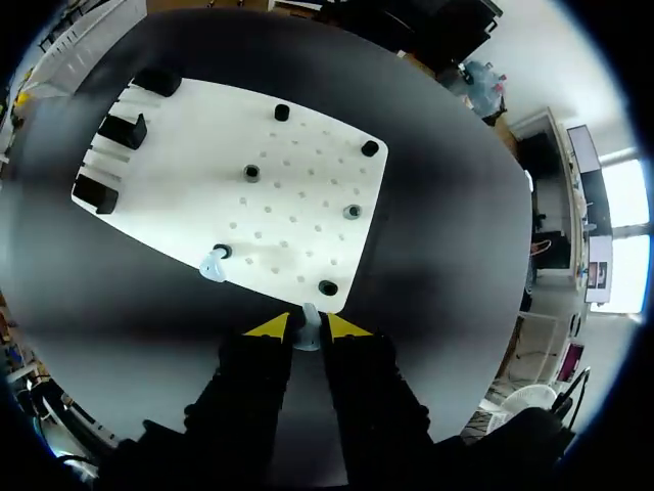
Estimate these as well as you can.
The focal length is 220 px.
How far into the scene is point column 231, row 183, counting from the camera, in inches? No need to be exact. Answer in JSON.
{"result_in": 6}
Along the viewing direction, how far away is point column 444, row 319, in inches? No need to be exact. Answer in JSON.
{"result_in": 8}
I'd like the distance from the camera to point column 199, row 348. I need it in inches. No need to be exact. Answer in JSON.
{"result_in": 6}
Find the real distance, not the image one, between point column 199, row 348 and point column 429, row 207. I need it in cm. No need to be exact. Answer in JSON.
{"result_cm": 25}
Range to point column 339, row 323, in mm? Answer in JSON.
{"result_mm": 98}
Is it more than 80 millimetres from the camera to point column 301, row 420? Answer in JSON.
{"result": true}
